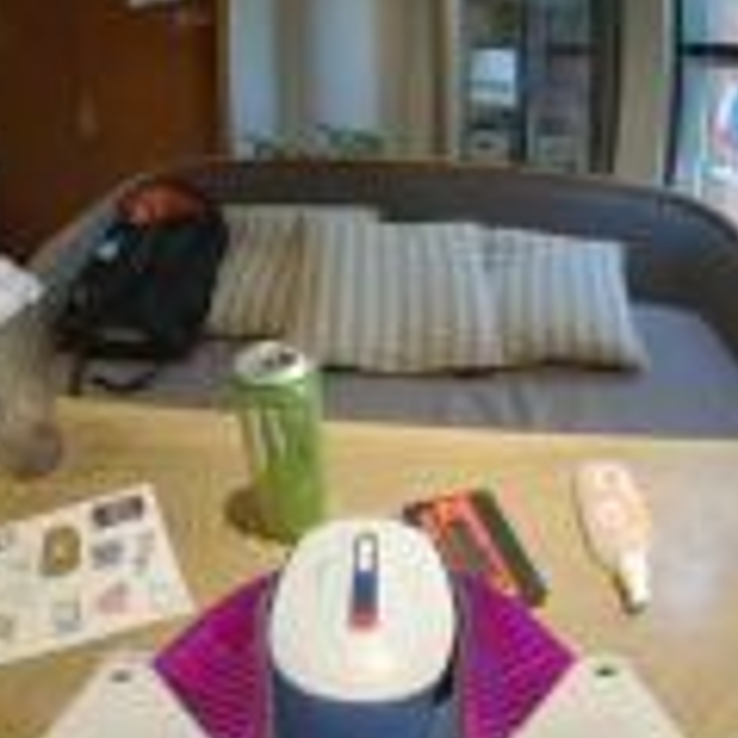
what is distance between the spot at 685,697 and the printed sheet at 71,573
Round it. If something is missing from the image, reply "not visible". -> Approximately 48 centimeters
Where in the image can you see the green can? If something is missing from the image, reply "not visible". -> 282,437
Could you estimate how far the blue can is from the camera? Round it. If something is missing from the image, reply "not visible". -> not visible
